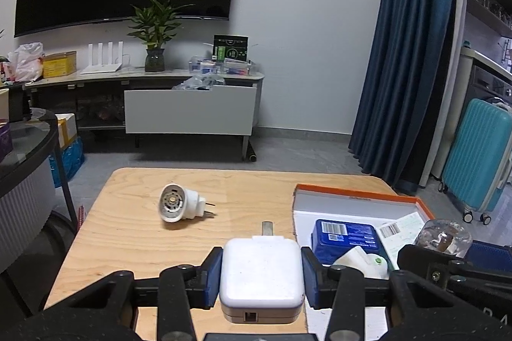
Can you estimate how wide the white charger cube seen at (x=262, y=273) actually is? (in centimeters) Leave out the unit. 3.7
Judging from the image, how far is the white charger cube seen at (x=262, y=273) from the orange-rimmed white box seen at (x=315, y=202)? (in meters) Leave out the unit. 0.330
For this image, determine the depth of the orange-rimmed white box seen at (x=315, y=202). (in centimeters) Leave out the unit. 44.3
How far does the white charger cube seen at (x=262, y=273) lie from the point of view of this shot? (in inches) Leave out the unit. 4.9
